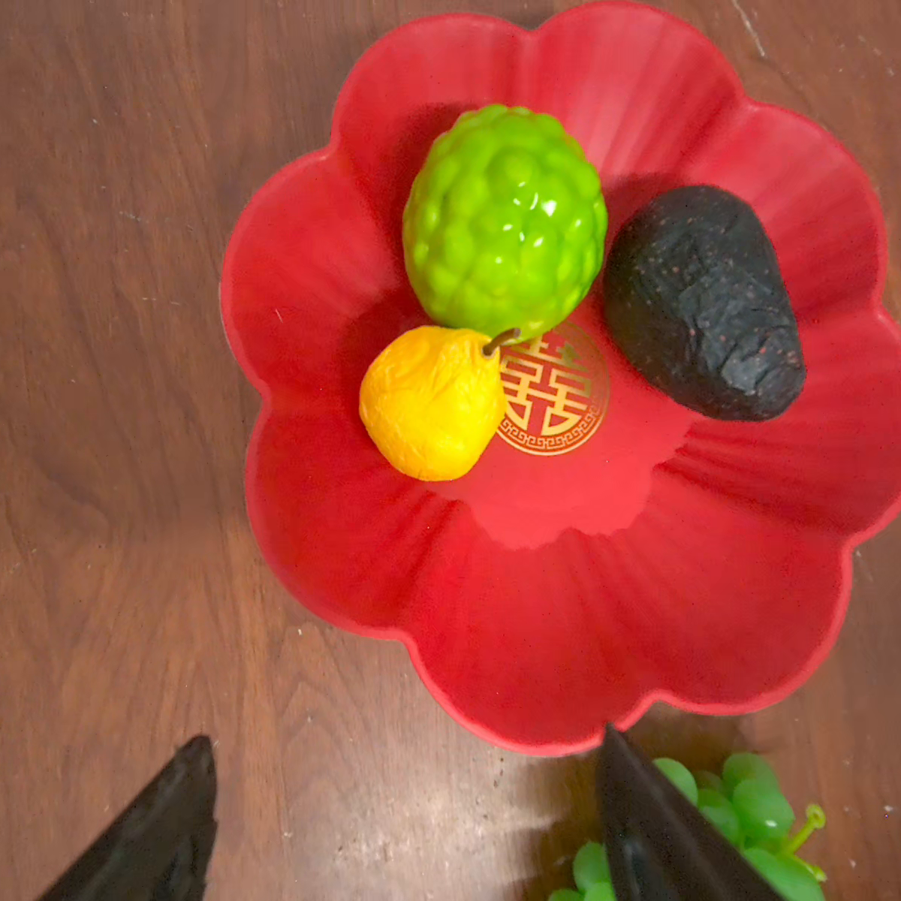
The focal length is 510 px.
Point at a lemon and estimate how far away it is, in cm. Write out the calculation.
Position in the image: (429, 402)
Edges: (361, 386), (505, 413)
Size in pixels = √((505 − 361)² + (413 − 386)²) = 147 px
Actual size ≈ 5.2 cm
Distance from the camera = focal length × actual size ÷ size in pixels = 510 × 5.2 ÷ 147 = 18.0 cm
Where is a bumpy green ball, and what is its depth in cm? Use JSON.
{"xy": [504, 226], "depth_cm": 16.4}
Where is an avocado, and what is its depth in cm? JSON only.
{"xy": [703, 305], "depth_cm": 17.9}
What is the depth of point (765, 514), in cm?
19.7
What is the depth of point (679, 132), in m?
0.205
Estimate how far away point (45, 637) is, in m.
0.199
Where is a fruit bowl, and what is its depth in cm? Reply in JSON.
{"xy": [598, 624], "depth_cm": 19.4}
